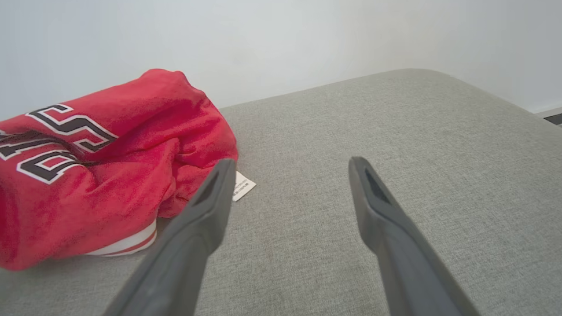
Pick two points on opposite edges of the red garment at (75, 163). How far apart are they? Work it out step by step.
True size ≈ 12.0 cm
Edge pixels: (55, 104), (107, 254)
Apparent size = √((107 − 55)² + (254 − 104)²) = 159 px
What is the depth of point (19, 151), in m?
0.194
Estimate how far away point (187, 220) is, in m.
0.081
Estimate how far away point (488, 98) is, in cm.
38.3
